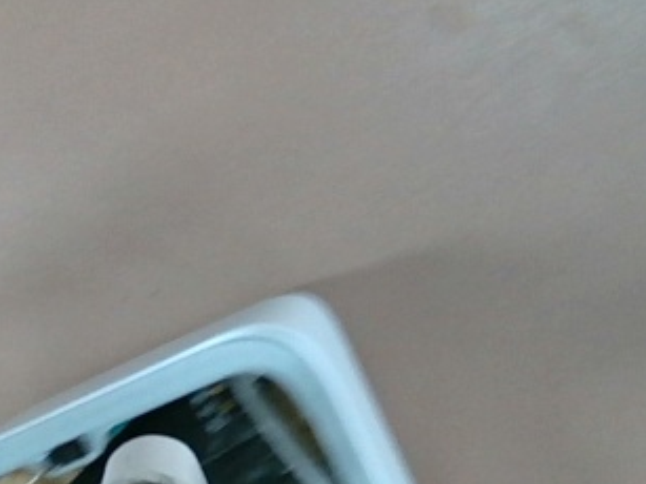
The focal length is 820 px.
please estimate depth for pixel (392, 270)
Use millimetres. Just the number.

320

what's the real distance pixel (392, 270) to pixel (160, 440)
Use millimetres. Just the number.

168

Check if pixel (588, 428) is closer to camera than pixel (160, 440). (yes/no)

No

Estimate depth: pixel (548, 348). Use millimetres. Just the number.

320

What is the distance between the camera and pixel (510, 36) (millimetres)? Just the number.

315

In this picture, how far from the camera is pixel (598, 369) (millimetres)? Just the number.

320

